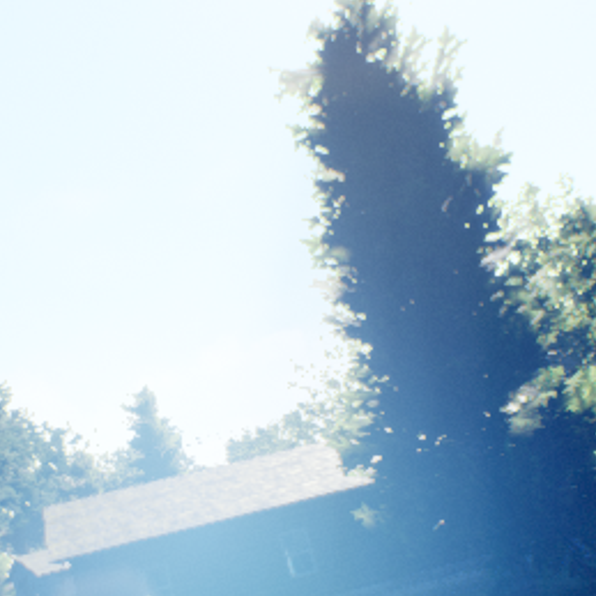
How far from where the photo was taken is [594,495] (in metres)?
22.5

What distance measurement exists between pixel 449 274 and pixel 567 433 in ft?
18.0

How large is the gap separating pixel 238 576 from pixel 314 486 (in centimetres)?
404

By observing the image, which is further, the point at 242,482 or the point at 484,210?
the point at 242,482

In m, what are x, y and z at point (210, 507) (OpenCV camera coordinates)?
(-2.98, 7.20, 24.23)

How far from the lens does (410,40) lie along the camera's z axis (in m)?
25.4

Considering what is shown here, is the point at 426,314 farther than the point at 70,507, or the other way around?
the point at 70,507

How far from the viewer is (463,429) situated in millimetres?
23100

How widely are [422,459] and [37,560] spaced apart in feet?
179

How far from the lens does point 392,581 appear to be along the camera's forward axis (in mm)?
24920

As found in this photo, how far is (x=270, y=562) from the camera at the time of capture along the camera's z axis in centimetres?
2406

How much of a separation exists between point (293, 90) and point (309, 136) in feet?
6.05

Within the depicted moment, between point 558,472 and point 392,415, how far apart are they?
469 centimetres

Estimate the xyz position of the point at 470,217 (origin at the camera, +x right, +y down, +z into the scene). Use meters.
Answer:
(5.11, -2.20, 25.02)

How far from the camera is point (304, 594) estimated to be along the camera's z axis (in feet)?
78.7

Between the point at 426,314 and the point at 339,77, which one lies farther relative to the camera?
the point at 339,77

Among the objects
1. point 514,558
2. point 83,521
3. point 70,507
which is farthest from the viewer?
point 70,507

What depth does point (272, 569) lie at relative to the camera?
945 inches

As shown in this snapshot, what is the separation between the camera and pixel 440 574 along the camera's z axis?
1012 inches

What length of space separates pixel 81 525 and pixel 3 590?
189ft

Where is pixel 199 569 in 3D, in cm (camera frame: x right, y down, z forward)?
(-327, 910, 2328)

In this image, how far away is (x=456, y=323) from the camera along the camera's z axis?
886 inches

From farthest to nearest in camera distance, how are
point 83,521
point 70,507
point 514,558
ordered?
point 70,507 > point 83,521 > point 514,558
